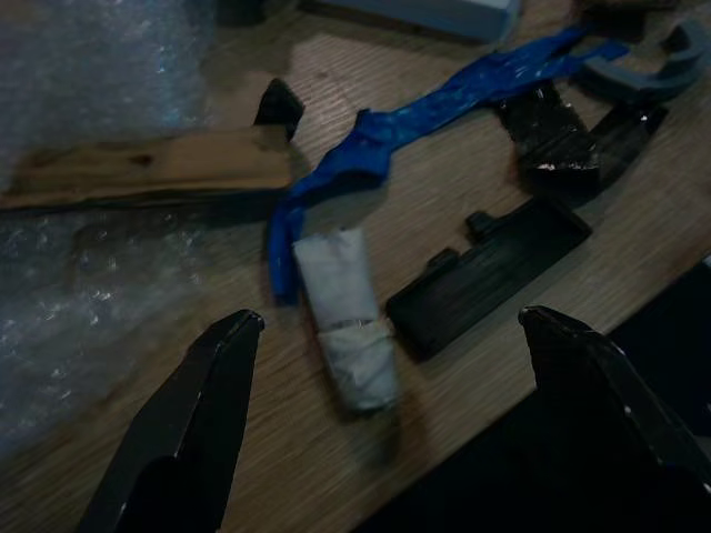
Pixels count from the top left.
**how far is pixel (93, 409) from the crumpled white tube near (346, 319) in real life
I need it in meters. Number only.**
0.092

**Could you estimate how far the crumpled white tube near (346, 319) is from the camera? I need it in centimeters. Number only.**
15.2

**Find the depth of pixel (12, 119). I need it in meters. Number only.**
0.182

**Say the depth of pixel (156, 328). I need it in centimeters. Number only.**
16.3

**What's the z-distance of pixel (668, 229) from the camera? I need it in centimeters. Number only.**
18.5

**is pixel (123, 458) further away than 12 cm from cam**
nope

